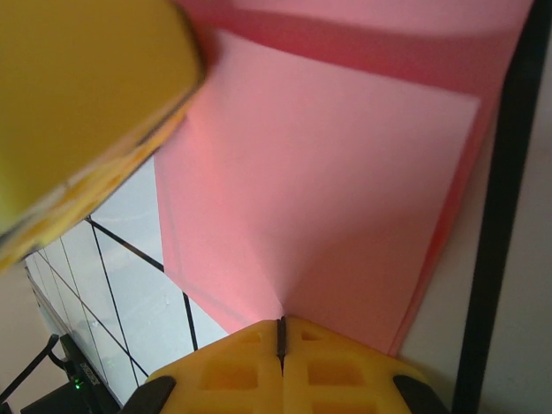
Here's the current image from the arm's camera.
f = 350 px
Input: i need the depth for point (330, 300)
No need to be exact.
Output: 0.08 m from the camera.
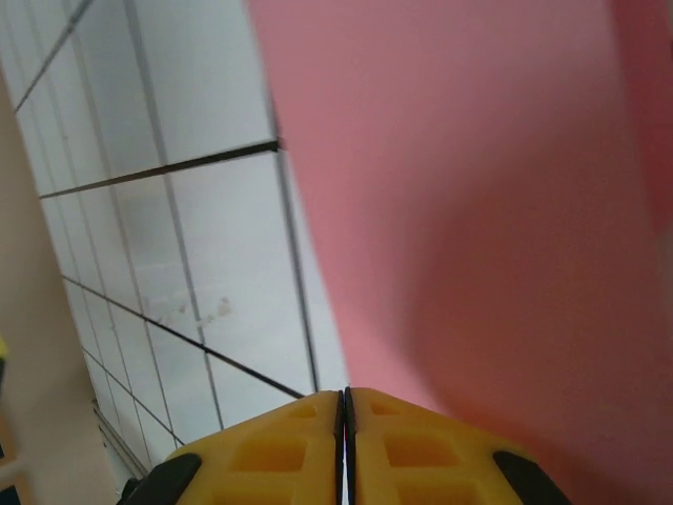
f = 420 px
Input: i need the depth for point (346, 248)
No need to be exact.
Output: 0.13 m from the camera.
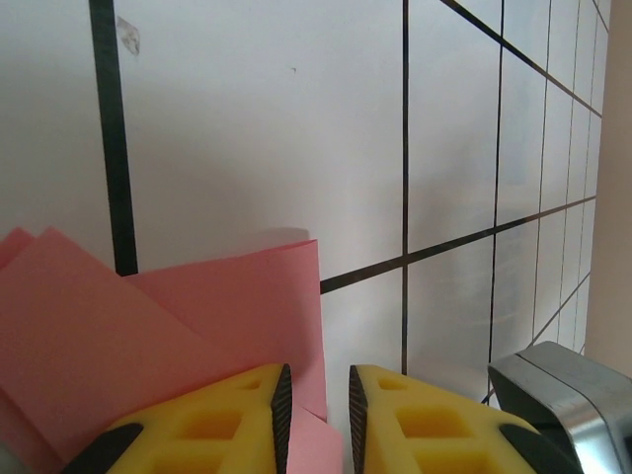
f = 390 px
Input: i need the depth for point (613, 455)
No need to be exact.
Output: 0.09 m from the camera.
